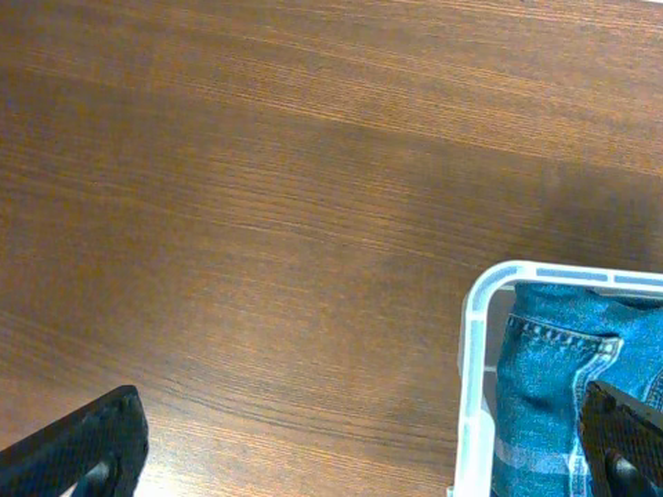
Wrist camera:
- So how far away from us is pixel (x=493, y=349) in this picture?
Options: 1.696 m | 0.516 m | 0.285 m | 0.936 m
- 0.285 m
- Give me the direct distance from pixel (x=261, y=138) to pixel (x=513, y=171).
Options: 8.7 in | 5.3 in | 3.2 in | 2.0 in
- 8.7 in
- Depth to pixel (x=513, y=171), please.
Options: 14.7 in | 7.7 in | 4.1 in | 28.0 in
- 14.7 in
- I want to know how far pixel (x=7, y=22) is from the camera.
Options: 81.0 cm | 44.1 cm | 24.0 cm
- 44.1 cm
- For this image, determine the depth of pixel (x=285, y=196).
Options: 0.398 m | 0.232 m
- 0.398 m
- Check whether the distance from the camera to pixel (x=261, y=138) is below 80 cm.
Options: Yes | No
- Yes
